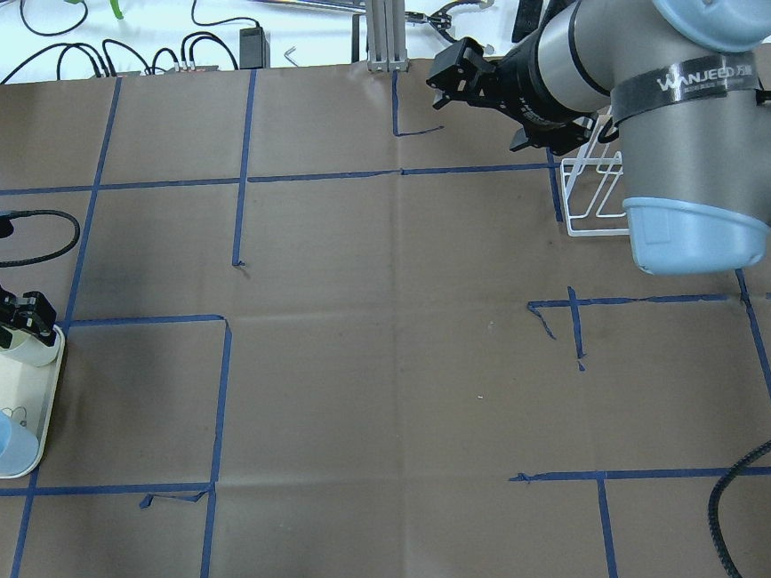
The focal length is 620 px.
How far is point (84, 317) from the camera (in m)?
0.907
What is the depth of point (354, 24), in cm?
123.1
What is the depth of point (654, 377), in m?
0.826
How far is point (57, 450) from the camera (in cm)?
83.0
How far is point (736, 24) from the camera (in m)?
0.317
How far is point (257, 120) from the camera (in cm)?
104.4
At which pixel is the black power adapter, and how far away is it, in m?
(254, 48), 1.197 m
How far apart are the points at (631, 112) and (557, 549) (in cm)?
55.2
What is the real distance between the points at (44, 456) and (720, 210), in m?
0.830
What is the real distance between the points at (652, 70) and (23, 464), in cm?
82.8
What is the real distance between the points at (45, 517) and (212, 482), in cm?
21.7
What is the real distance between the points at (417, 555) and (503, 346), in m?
0.297
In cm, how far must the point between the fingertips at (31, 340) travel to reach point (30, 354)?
2.9
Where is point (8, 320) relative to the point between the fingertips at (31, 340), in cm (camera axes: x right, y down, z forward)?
1.9, -2.6, -8.2
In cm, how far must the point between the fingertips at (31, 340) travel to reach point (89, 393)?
10.3
